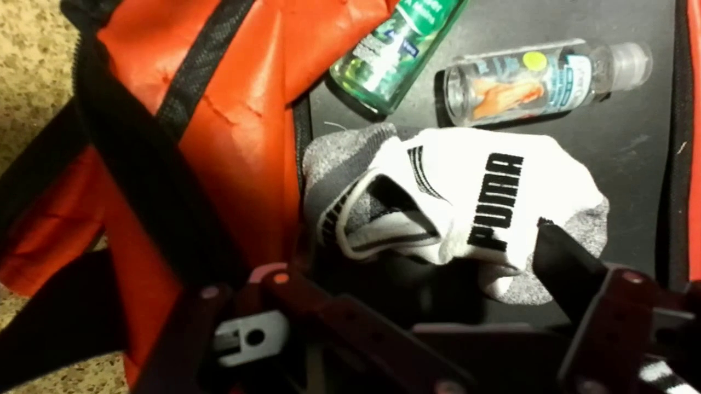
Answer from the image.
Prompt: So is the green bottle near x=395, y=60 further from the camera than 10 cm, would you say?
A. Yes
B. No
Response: A

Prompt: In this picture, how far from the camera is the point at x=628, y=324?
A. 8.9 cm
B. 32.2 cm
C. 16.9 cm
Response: A

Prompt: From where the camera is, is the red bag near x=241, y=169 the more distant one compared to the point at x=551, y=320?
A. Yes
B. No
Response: B

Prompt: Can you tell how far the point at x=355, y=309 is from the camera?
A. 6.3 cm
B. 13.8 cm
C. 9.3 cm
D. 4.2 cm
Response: C

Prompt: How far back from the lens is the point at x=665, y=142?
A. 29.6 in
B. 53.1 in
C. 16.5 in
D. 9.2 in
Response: D

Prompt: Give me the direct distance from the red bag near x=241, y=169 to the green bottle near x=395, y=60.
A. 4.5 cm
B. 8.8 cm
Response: B

